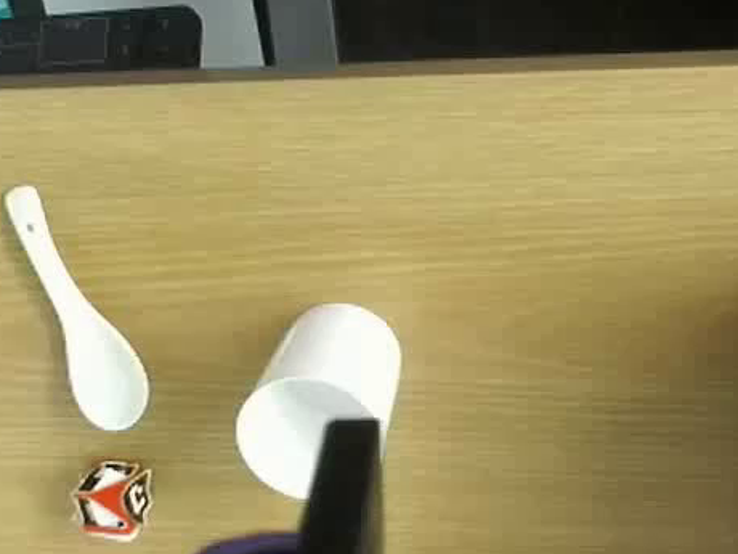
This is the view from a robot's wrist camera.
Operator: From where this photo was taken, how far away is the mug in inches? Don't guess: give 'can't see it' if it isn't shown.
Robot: 23.2 inches
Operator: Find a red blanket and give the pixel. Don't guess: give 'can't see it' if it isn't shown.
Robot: can't see it
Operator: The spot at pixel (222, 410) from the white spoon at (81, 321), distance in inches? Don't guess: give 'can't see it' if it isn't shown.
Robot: 3.6 inches
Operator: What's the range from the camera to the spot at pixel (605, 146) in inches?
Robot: 22.2 inches
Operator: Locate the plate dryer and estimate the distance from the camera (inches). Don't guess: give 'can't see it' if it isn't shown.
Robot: can't see it
